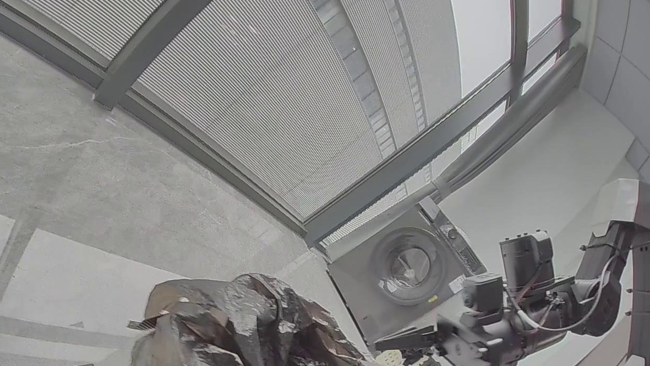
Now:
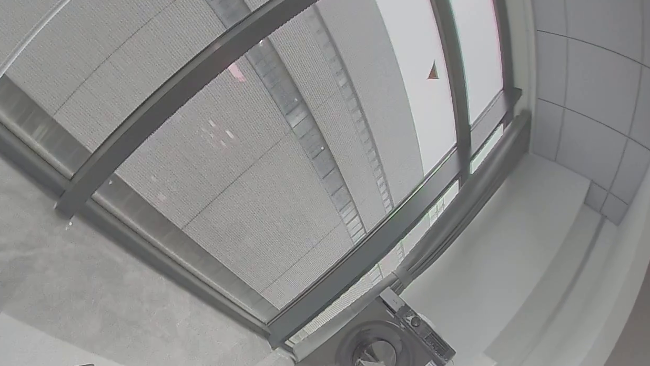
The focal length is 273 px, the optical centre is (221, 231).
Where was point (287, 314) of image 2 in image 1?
[323, 215]
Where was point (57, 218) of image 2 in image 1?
[98, 109]
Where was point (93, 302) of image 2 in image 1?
[148, 192]
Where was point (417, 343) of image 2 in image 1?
[451, 255]
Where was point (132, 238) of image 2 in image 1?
[176, 129]
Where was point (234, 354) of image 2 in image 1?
[277, 250]
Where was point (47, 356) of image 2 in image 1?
[113, 249]
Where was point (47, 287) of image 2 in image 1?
[101, 178]
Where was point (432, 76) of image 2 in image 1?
out of view
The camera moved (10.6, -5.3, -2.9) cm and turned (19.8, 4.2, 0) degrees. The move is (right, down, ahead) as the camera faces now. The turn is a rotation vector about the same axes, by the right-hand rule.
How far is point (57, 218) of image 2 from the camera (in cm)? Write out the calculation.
Match in image 1: (98, 109)
Lens distortion: too large to triangulate
Depth ≈ 76.2 cm
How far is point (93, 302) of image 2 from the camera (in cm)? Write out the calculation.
Match in image 1: (148, 192)
Lens distortion: too large to triangulate
Depth ≈ 65.0 cm
